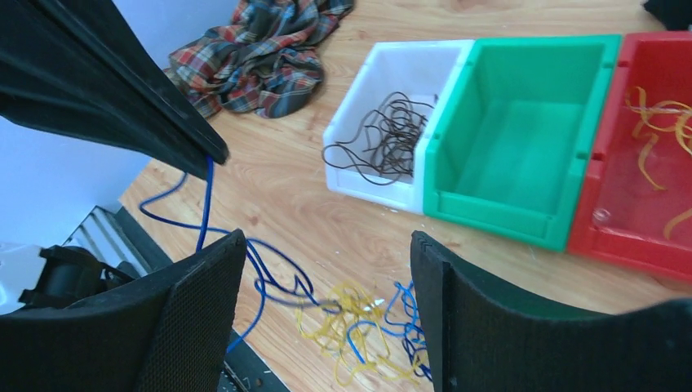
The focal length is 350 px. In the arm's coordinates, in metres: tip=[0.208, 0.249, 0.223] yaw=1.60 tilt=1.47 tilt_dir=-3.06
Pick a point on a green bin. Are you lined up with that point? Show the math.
Green bin: at (490, 208)
Going straight down, the gripper lands at: (436, 338)
Gap right in the picture: about 0.069 m
Gap up in the picture: about 0.090 m
Picture right, in the arm's axes = (cos(yaw), sin(yaw)) = (cos(1.60), sin(1.60)) = (-0.029, 1.000)
Picture up, in the arm's axes = (-sin(yaw), cos(yaw)) = (-1.000, -0.029)
Move = gap right * picture right + gap up * picture up = 0.069 * (-0.029, 1.000) + 0.090 * (-1.000, -0.029) = (-0.092, 0.066) m
Goal = tip + move = (0.208, 0.249) + (-0.092, 0.066) = (0.116, 0.315) m
Length of the move = sqrt((-0.092)^2 + 0.066^2) = 0.113 m
Lined up (within 0.02 m)? 0.113 >= 0.02, so no
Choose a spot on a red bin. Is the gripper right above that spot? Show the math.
Red bin: at (620, 237)
Going straight down, the gripper lands at: (436, 338)
Gap right in the picture: about 0.147 m
Gap up in the picture: about 0.046 m
Picture right, in the arm's axes = (cos(yaw), sin(yaw)) = (cos(1.60), sin(1.60)) = (-0.029, 1.000)
Picture up, in the arm's axes = (-sin(yaw), cos(yaw)) = (-1.000, -0.029)
Move = gap right * picture right + gap up * picture up = 0.147 * (-0.029, 1.000) + 0.046 * (-1.000, -0.029) = (-0.050, 0.146) m
Goal = tip + move = (0.208, 0.249) + (-0.050, 0.146) = (0.158, 0.395) m
Length of the move = sqrt((-0.050)^2 + 0.146^2) = 0.154 m
Lined up (within 0.02 m)? 0.154 >= 0.02, so no
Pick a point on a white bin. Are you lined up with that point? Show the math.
White bin: at (371, 186)
Going straight down, the gripper lands at: (436, 338)
Gap right in the picture: about -0.038 m
Gap up in the picture: about 0.145 m
Picture right, in the arm's axes = (cos(yaw), sin(yaw)) = (cos(1.60), sin(1.60)) = (-0.029, 1.000)
Picture up, in the arm's axes = (-sin(yaw), cos(yaw)) = (-1.000, -0.029)
Move = gap right * picture right + gap up * picture up = -0.038 * (-0.029, 1.000) + 0.145 * (-1.000, -0.029) = (-0.144, -0.042) m
Goal = tip + move = (0.208, 0.249) + (-0.144, -0.042) = (0.064, 0.207) m
Length of the move = sqrt((-0.144)^2 + (-0.042)^2) = 0.150 m
Lined up (within 0.02 m)? 0.150 >= 0.02, so no
